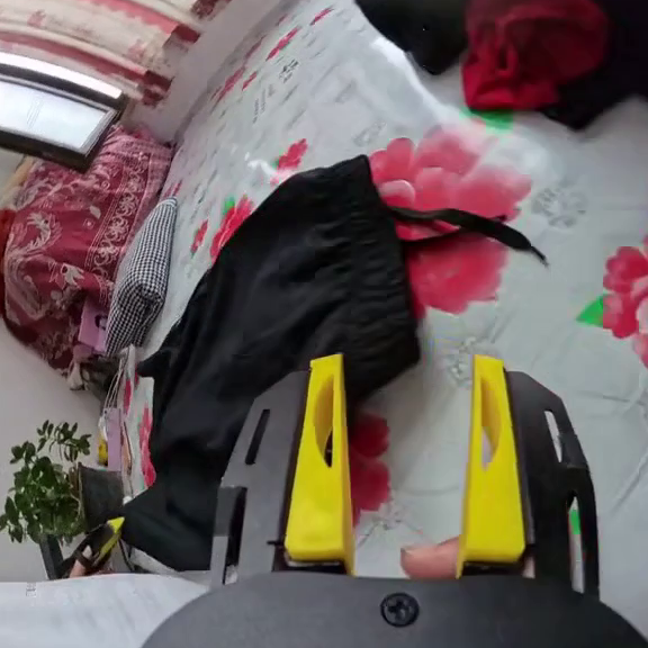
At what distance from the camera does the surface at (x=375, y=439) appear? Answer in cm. Somewhere near 23.9 centimetres.
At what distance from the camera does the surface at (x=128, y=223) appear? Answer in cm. Somewhere near 134.5 centimetres.
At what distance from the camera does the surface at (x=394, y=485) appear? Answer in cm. Somewhere near 21.5 centimetres.
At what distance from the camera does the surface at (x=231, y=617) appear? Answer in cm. Somewhere near 4.0 centimetres.
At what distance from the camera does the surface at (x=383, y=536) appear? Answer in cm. Somewhere near 20.9 centimetres.
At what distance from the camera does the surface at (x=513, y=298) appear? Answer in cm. Somewhere near 18.2 centimetres.
